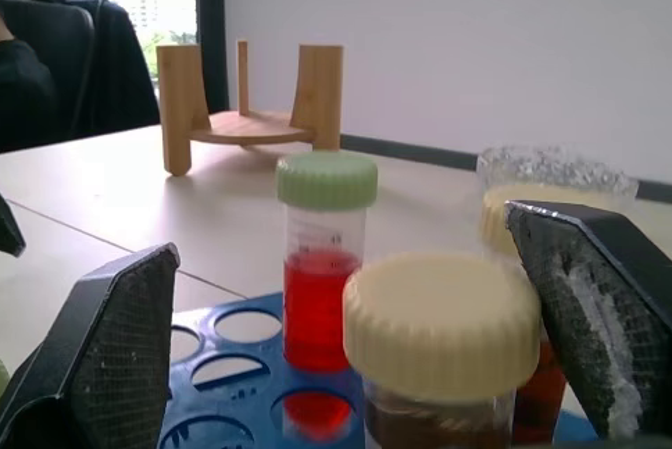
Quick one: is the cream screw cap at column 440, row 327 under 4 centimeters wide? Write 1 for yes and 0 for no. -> 1
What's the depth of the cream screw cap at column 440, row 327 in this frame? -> Roughly 8.6 centimeters from the viewpoint.
